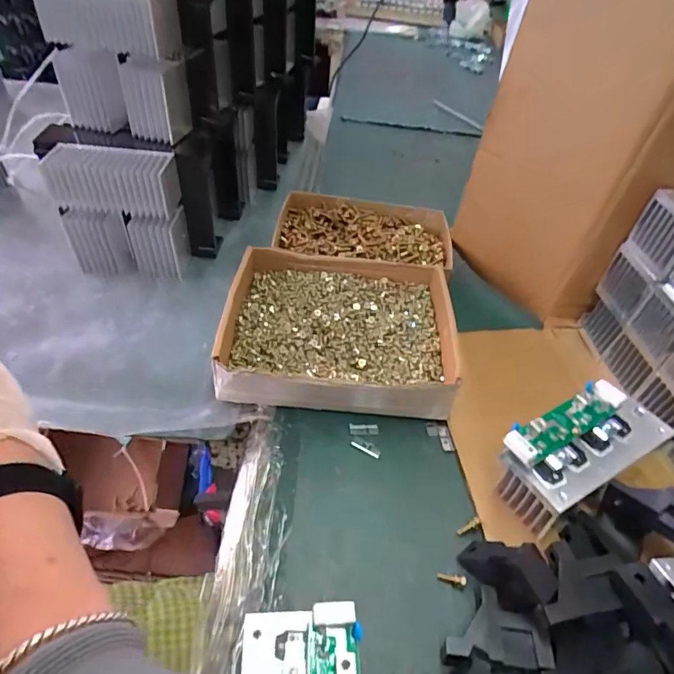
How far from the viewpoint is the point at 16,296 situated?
0.54 m

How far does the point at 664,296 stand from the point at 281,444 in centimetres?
35.9

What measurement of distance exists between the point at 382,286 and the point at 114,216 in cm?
30.3

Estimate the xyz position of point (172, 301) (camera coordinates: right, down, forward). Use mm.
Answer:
(-187, -40, 541)

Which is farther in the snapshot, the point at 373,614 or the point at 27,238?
the point at 27,238

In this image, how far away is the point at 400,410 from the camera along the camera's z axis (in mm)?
421

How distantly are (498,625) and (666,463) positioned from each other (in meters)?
0.22

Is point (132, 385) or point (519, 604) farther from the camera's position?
point (132, 385)

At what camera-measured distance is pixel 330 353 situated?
46.7 centimetres

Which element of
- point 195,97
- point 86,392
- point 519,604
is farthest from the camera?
point 195,97

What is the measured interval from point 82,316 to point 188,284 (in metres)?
0.12

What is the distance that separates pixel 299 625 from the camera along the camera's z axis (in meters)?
0.26

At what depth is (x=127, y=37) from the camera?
1.513 feet

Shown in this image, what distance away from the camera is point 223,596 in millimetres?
318

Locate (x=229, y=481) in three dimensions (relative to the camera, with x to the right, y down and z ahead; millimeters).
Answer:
(-111, 149, 494)

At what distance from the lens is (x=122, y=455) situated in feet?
2.50

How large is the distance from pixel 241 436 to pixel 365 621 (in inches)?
7.22

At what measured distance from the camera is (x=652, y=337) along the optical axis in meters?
0.43

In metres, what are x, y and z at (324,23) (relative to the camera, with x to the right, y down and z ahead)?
(-0.041, -1.017, 1.551)

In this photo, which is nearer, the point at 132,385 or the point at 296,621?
the point at 296,621

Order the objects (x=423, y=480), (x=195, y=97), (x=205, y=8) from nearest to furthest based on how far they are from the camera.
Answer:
(x=423, y=480) < (x=205, y=8) < (x=195, y=97)

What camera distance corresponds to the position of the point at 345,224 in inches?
24.29

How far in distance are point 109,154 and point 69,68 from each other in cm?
8.9
